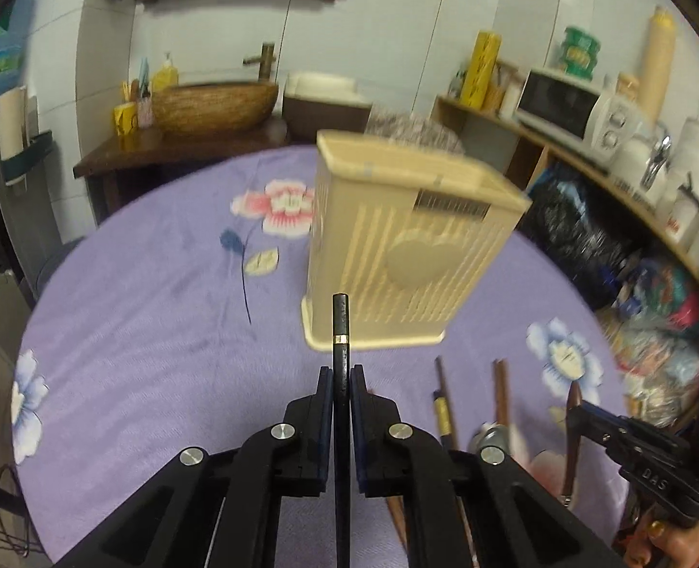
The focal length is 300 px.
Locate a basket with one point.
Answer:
(216, 106)

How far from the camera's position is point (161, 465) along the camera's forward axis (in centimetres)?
13.9

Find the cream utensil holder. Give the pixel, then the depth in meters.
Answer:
[413, 246], 0.179 meters

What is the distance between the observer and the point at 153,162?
574mm

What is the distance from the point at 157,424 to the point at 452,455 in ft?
0.641

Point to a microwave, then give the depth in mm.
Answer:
(558, 101), 636 mm

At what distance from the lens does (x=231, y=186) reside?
1.369ft

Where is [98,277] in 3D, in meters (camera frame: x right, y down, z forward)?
(-0.274, -0.012, 0.237)

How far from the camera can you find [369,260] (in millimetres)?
181

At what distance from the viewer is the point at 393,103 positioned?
1085 millimetres

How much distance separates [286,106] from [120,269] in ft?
1.900

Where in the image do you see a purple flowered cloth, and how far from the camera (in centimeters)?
(148, 314), 22.4 centimeters

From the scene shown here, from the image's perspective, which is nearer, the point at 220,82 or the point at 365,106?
the point at 365,106

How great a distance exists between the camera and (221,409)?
0.183 m

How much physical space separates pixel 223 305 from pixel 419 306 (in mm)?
171

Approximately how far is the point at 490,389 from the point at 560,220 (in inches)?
24.39

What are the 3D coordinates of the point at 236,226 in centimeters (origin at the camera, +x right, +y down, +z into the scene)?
(-14.0, -7.3, 34.5)

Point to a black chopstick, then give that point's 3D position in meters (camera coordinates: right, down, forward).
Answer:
(341, 323), at (-0.003, 0.015, 0.112)

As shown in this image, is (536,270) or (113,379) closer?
(113,379)

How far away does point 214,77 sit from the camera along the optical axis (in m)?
0.805

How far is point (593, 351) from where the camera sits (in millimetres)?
310

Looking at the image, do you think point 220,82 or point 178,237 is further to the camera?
point 220,82
